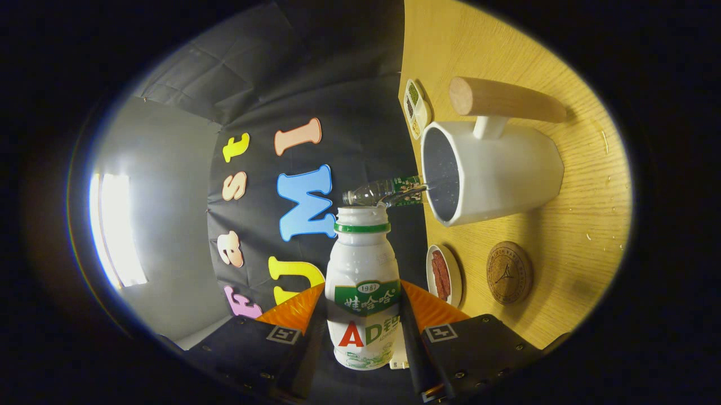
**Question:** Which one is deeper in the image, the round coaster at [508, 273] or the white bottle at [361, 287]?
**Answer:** the round coaster

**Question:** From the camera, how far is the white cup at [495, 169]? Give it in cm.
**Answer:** around 7.6 cm

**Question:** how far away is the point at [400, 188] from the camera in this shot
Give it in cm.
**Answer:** around 32.6 cm

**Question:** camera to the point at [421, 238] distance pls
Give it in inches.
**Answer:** around 29.0 in

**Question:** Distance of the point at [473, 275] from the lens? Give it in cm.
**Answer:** around 23.9 cm

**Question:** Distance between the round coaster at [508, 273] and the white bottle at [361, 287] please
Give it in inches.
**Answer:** around 6.4 in

